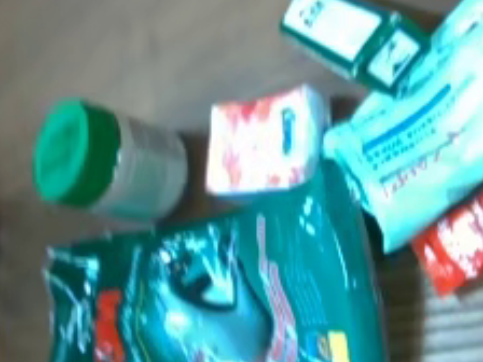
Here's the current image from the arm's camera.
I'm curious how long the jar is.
The real-world length of the jar comes to approximately 9.8 cm.

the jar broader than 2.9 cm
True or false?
true

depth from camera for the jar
In this image, the depth of the jar is roughly 42.3 cm.

